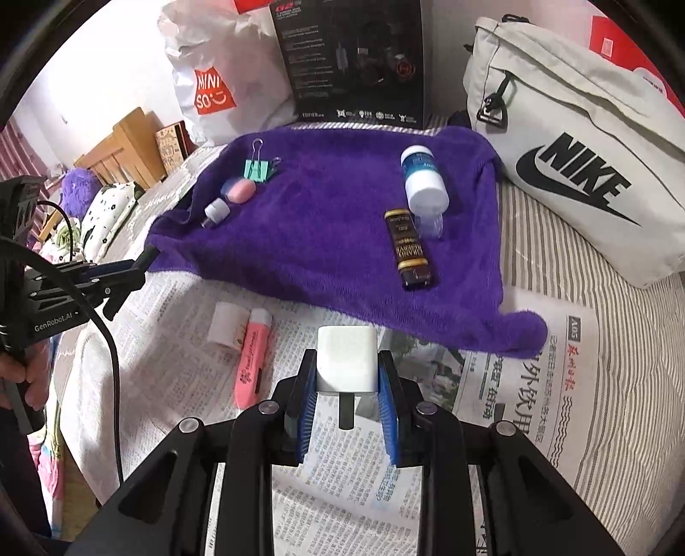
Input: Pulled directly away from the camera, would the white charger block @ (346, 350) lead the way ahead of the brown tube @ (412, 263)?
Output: No
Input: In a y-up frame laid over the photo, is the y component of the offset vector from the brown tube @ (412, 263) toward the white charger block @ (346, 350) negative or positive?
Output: Negative
